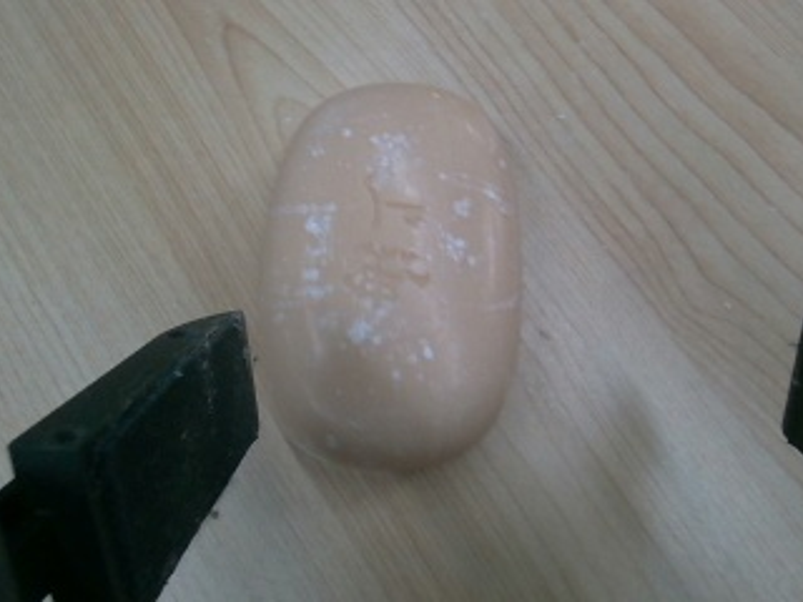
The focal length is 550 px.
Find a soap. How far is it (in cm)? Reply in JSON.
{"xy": [390, 267], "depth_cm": 11.1}
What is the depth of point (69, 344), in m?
0.13
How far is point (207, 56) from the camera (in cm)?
15.7
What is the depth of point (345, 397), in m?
0.11
